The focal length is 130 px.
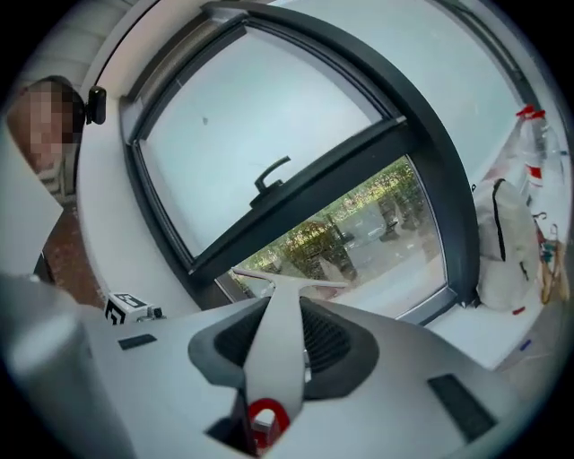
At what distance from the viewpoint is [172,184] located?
0.459m

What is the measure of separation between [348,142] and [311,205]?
18.3 centimetres

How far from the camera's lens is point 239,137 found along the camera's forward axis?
0.364 meters

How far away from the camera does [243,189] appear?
39.9cm

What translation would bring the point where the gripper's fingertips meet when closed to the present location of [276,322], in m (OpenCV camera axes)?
(0.000, 0.010, -0.023)

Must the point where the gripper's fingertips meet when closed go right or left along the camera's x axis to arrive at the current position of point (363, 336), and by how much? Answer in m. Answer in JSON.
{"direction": "right", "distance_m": 0.044}

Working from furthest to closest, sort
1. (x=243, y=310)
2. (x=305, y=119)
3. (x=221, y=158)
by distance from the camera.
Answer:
(x=221, y=158) > (x=305, y=119) > (x=243, y=310)

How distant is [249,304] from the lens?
0.311 ft

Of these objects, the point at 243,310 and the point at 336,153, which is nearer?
the point at 243,310

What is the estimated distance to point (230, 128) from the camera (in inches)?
14.25

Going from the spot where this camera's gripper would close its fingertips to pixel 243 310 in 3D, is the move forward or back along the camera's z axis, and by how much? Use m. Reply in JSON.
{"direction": "back", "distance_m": 0.025}

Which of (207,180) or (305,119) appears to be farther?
(207,180)

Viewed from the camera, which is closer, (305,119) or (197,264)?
(305,119)

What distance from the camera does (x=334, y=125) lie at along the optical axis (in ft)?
0.989

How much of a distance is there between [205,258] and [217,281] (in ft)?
0.596

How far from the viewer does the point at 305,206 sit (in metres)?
0.338

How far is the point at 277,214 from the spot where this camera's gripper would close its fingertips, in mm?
269

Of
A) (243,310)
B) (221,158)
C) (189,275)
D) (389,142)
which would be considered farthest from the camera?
(189,275)

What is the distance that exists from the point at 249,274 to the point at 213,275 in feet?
1.339

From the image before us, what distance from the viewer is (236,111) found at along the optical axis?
1.129 feet

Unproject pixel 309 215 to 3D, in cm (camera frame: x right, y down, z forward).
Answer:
(6.1, -4.0, 34.3)

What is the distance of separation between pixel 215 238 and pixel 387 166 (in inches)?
22.67

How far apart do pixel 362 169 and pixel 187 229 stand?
0.642 meters

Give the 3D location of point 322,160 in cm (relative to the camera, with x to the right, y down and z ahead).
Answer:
(8.8, -17.2, 30.2)

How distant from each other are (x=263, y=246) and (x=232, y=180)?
233 millimetres

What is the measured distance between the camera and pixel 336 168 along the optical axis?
29.9 centimetres

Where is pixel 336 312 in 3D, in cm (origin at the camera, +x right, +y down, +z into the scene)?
(3.3, 5.3, 7.8)
